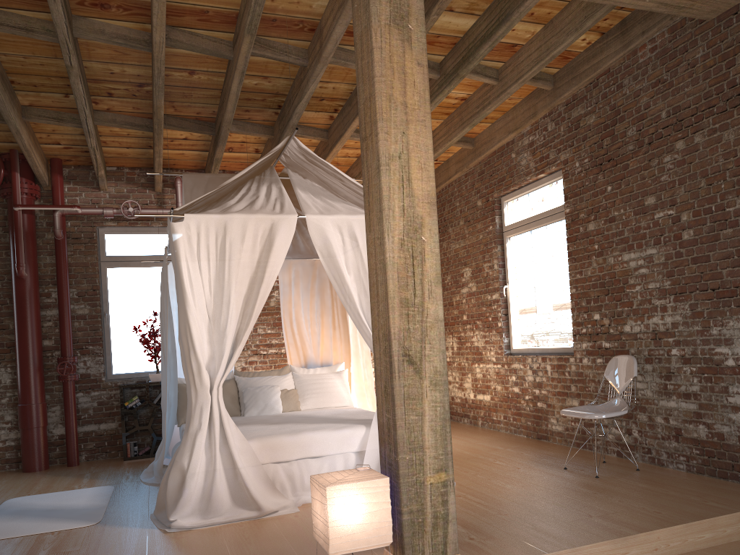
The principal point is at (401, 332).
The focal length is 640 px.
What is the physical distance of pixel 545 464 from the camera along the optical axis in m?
5.43

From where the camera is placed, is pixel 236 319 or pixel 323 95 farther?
pixel 323 95

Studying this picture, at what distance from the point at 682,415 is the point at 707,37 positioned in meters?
2.70

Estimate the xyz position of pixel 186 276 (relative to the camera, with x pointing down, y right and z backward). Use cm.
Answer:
(-38, -146, -430)

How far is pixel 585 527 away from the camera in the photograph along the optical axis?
143 inches

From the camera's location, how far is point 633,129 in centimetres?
513

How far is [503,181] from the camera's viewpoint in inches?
277

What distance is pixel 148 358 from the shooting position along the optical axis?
7575mm

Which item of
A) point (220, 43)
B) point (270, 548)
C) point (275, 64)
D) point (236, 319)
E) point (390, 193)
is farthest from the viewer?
point (275, 64)

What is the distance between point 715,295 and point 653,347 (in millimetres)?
730

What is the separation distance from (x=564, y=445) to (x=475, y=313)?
2.16 metres

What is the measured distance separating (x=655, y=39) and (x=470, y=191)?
3147 millimetres

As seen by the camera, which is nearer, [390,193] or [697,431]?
[390,193]

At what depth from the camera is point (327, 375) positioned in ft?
22.1

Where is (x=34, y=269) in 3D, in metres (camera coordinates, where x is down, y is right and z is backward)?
(-0.68, -3.96, -6.86)

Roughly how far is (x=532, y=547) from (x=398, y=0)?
286cm

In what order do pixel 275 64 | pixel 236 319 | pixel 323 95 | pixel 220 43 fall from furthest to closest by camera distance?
pixel 323 95 > pixel 275 64 > pixel 220 43 > pixel 236 319

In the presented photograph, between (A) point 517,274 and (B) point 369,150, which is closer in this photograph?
(B) point 369,150

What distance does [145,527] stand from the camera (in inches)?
168

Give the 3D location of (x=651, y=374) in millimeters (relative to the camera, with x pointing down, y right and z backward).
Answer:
(336, 1995, -5090)

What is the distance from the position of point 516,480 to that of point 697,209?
2.39 metres

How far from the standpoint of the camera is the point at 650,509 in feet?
12.8

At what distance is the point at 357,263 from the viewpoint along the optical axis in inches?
188
